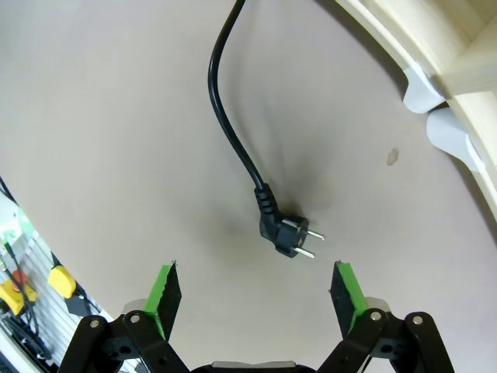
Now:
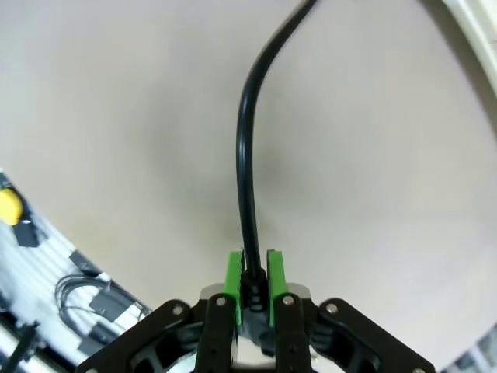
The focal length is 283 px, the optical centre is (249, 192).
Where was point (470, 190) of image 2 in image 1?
[473, 308]
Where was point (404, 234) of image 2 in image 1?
hidden
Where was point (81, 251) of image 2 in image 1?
hidden
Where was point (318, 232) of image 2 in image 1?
hidden
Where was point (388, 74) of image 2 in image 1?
[414, 236]
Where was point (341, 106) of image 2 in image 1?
[372, 265]
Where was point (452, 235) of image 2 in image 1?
[454, 341]
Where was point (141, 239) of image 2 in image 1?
[204, 348]
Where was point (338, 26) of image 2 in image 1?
[378, 201]
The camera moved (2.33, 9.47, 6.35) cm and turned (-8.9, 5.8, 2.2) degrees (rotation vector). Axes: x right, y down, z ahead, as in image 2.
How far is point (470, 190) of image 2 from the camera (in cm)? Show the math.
In image 1: (473, 308)
Lens distortion: too large to triangulate
Estimated depth ≈ 23.7 cm
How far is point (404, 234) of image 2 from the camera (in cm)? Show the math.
In image 1: hidden, so can't triangulate
Estimated depth ≈ 25.3 cm
